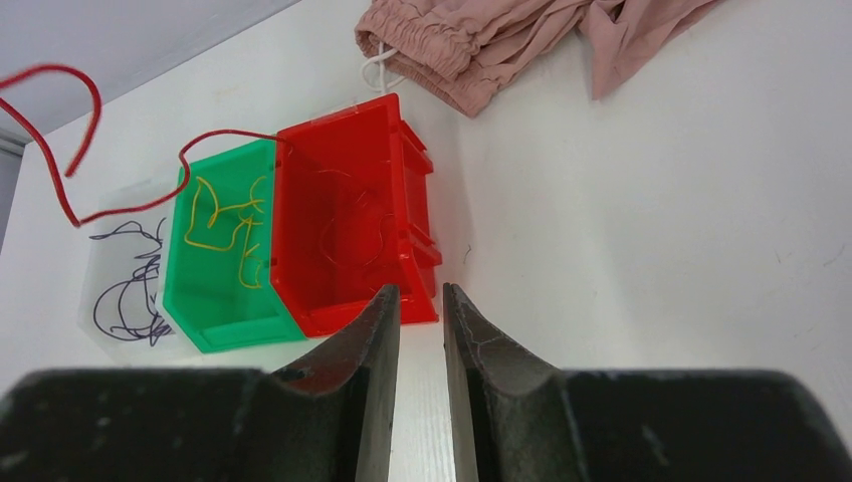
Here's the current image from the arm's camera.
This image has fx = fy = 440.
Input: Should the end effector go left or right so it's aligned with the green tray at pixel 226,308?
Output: left
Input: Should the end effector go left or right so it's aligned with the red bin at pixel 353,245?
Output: left
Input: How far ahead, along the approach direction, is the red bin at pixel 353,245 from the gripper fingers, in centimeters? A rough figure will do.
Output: 18 cm
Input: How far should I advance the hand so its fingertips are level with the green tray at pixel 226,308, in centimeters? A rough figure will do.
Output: 14 cm
